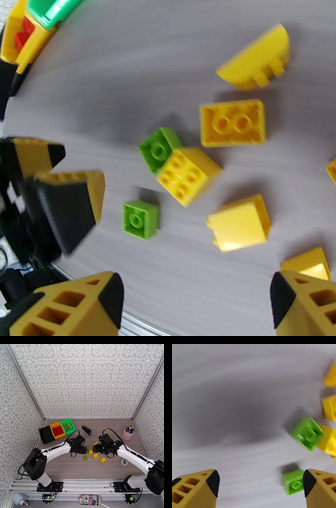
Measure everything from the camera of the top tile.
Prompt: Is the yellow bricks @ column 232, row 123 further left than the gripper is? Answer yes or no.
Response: No

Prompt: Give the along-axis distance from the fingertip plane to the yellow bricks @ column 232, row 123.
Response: 11.3 cm

